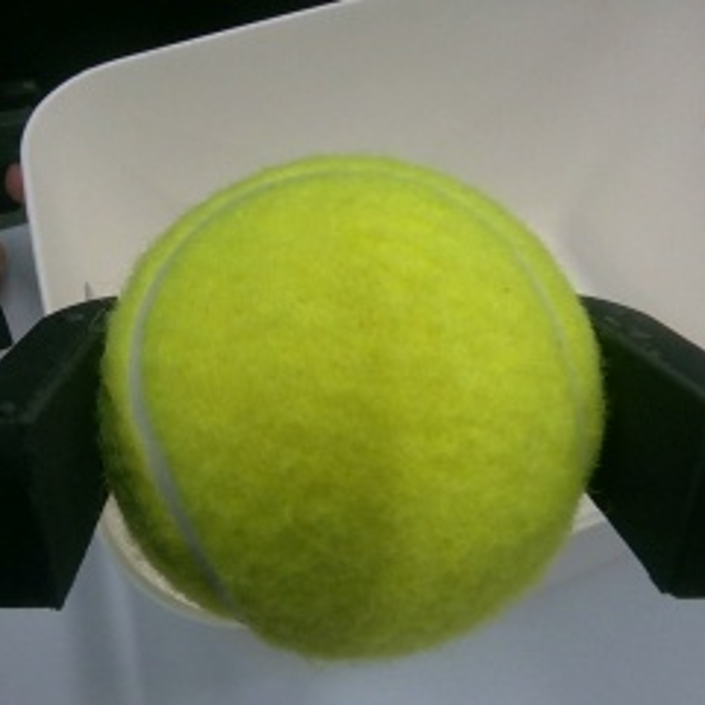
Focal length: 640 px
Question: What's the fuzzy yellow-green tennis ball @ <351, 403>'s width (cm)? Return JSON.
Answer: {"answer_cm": 6.5}

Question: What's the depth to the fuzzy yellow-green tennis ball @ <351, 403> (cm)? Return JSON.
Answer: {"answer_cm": 7.2}

